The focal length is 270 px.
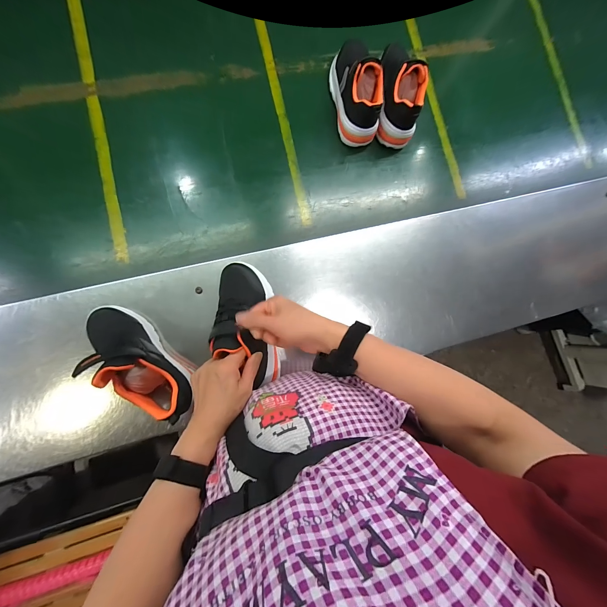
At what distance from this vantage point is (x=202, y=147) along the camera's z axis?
542 mm

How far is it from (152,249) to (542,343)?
1715 millimetres

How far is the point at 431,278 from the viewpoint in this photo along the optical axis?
552mm

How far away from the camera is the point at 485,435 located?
0.266m

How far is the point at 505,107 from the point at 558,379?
1355 millimetres

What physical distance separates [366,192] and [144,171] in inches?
17.20

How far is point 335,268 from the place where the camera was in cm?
51.8

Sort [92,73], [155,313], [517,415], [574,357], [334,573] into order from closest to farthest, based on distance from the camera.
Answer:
[334,573] → [517,415] → [155,313] → [92,73] → [574,357]

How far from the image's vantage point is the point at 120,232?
0.498 m

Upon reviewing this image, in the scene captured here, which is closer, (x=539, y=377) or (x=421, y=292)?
(x=421, y=292)

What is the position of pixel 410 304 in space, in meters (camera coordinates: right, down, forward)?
(0.214, 0.003, 0.543)

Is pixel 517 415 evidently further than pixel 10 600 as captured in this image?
No

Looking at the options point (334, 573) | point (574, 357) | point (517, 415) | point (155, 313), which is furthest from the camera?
point (574, 357)

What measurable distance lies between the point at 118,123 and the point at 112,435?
56.2 centimetres

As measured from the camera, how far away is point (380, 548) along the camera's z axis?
6.00 inches

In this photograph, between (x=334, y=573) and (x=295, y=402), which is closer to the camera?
(x=334, y=573)

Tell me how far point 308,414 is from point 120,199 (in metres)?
0.517

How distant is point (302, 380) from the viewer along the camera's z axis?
35.8 centimetres

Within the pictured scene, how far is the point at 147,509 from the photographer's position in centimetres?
26.5

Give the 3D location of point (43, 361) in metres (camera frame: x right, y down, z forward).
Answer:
(-0.422, 0.094, 0.441)

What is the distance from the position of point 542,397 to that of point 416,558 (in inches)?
67.69

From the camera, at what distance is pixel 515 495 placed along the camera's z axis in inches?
6.74

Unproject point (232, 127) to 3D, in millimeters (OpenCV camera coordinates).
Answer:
(-144, -356, 548)
